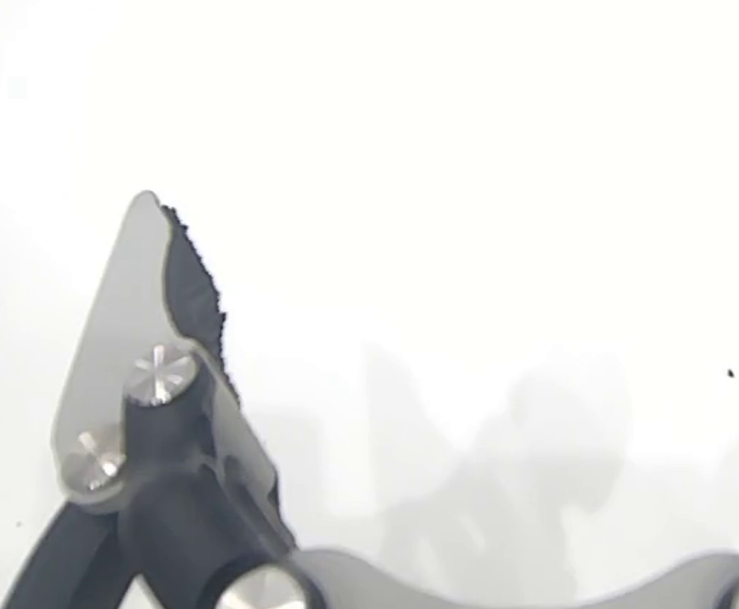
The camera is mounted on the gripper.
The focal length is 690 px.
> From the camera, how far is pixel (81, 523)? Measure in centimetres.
It's 9.7cm away.
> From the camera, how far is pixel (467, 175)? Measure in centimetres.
It's 24.5cm away.
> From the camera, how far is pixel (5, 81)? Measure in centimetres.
It's 26.3cm away.
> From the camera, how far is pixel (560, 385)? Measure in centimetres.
It's 21.6cm away.
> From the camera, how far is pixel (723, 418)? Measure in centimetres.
It's 21.0cm away.
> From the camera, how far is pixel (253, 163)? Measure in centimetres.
It's 24.9cm away.
